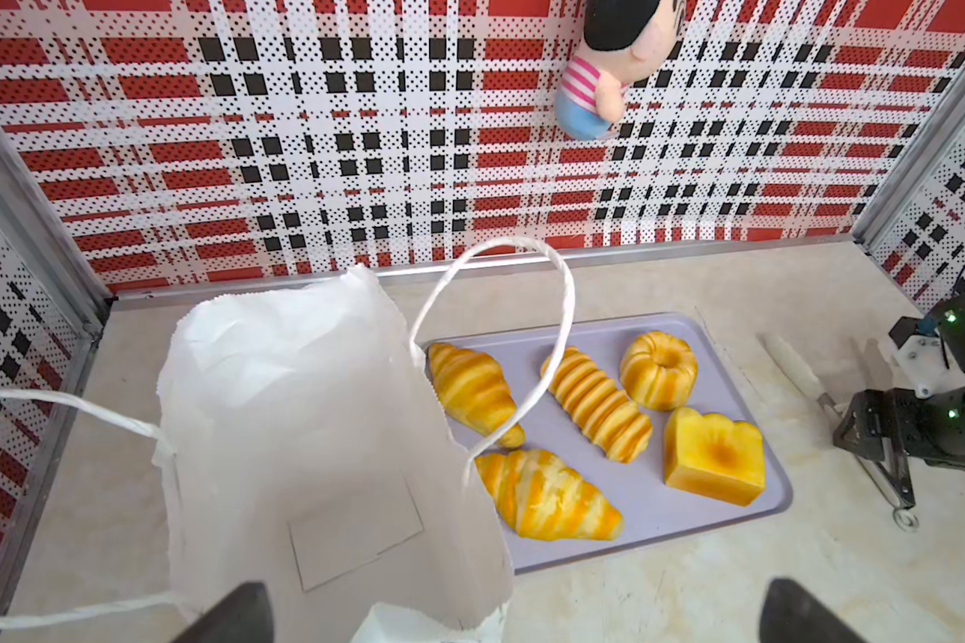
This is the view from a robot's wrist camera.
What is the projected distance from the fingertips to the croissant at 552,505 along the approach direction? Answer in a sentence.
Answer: Only counting the approach direction, the croissant at 552,505 is forward of the fingertip plane by 28.1 cm.
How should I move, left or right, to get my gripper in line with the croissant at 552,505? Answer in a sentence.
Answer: Relative to the end effector, the croissant at 552,505 falls on the right.
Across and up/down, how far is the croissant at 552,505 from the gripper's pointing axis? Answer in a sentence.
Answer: In gripper coordinates, pointing the fingers straight at the croissant at 552,505 calls for a shift of 3.7 cm to the right and 26.4 cm down.
